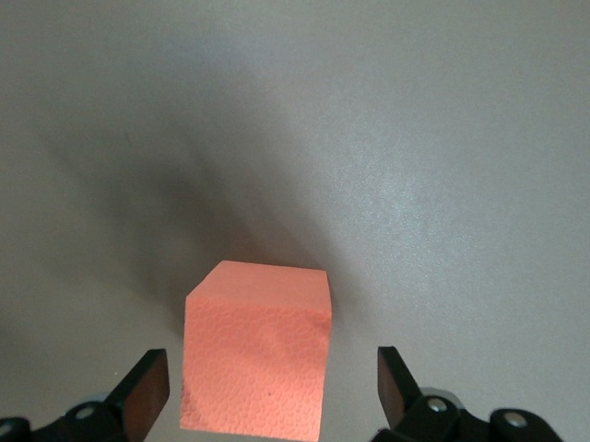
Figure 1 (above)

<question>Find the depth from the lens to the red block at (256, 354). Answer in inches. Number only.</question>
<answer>5.5</answer>
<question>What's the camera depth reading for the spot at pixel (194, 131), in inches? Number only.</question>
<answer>7.4</answer>
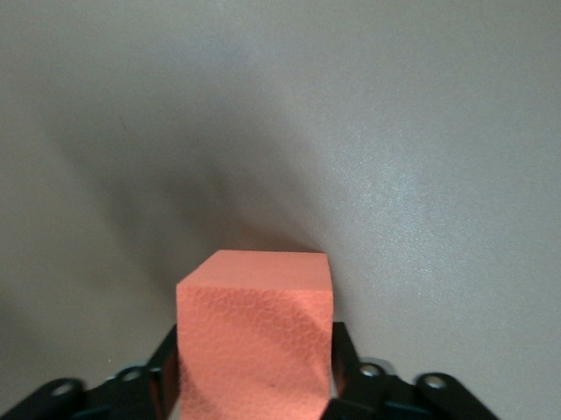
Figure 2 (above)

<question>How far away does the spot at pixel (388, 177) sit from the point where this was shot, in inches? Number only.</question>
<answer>6.9</answer>
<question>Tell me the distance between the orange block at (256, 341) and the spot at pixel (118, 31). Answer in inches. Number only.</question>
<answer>6.7</answer>
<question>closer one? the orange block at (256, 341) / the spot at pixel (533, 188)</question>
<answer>orange block at (256, 341)</answer>
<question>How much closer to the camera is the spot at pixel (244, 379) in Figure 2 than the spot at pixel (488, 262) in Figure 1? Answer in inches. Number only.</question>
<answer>2.8</answer>
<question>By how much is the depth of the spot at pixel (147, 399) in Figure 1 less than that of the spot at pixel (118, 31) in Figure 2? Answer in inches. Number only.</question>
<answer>1.8</answer>
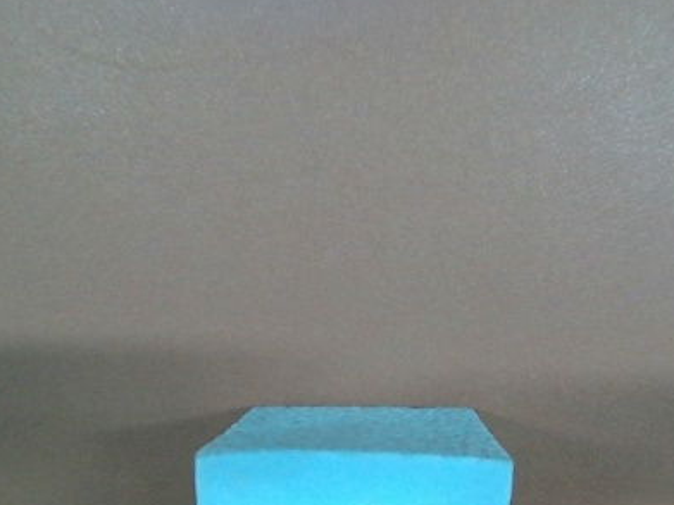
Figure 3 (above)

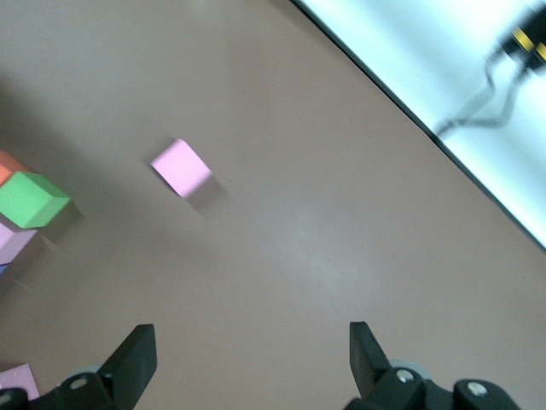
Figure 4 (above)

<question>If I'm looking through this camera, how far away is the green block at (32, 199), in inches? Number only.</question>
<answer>18.2</answer>
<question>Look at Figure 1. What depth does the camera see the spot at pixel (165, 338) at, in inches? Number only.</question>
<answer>8.0</answer>
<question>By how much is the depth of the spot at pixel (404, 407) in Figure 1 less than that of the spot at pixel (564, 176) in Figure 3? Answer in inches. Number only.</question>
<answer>2.5</answer>
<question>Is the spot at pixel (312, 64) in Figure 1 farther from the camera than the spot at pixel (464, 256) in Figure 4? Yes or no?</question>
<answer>No.</answer>
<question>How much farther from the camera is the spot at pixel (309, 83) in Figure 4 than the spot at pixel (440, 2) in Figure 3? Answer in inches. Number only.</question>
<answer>16.4</answer>
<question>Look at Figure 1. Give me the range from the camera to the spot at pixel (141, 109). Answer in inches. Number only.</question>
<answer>7.4</answer>
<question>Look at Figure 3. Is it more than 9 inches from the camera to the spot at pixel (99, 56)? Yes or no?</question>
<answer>No.</answer>
